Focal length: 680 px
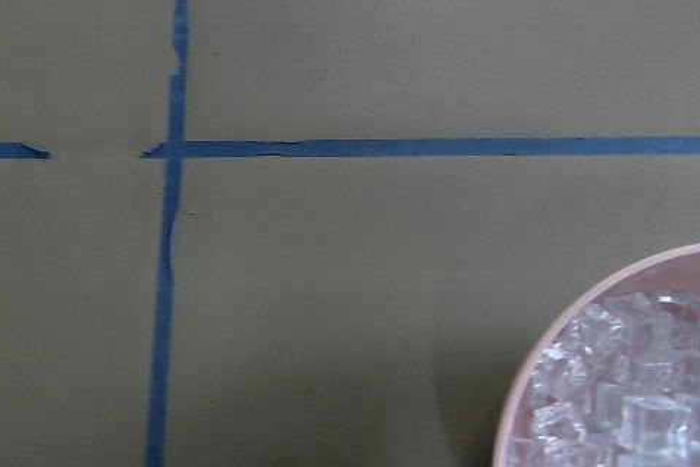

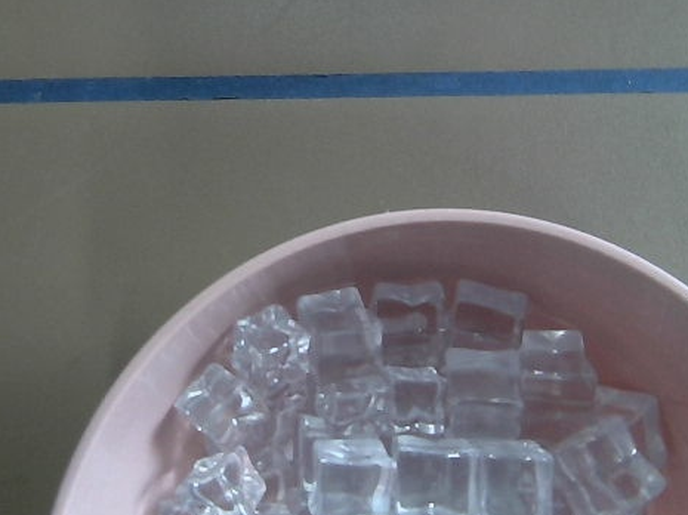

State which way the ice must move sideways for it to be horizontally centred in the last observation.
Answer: Right.
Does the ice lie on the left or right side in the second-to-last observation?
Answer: Right.
